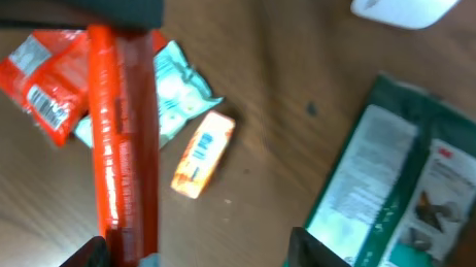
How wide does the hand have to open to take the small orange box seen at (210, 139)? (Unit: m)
Somewhere near 0.029 m.
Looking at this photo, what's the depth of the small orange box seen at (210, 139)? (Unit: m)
0.287 m, roughly.
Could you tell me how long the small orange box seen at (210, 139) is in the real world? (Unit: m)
Roughly 0.075 m.
